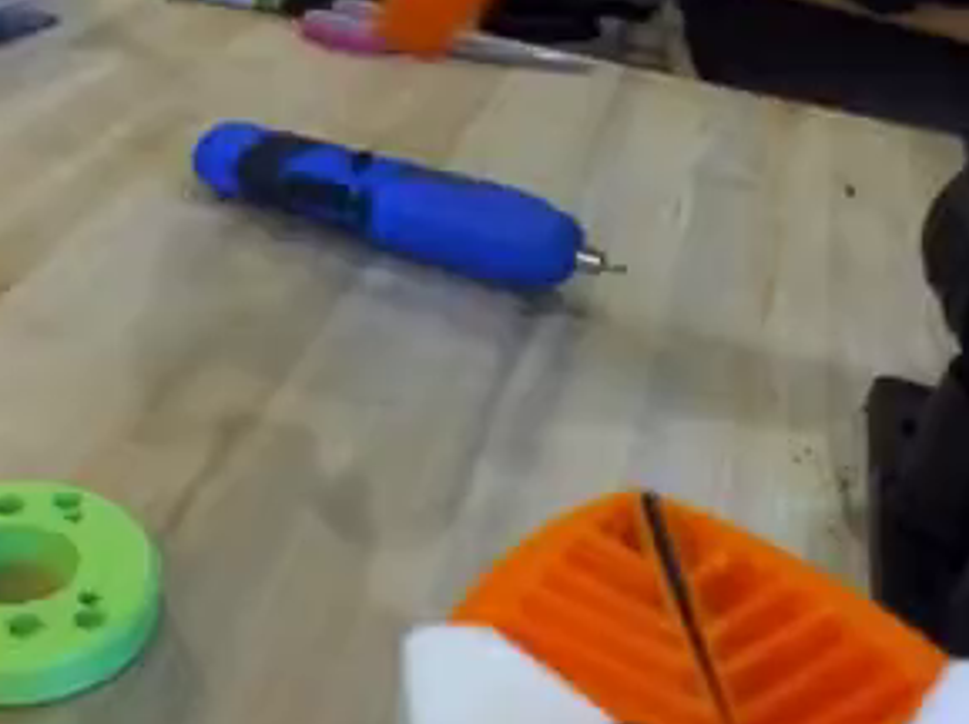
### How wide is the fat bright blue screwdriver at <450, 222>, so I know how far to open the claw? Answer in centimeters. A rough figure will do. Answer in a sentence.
To grasp the fat bright blue screwdriver at <450, 222>, the gripper must open about 4 cm.

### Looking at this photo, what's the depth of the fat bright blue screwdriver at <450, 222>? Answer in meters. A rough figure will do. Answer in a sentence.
The estimated depth of the fat bright blue screwdriver at <450, 222> from the camera is 0.59 m.

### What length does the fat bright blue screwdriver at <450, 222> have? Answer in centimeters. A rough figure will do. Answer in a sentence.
Measured end to end, the fat bright blue screwdriver at <450, 222> is approximately 22 cm.

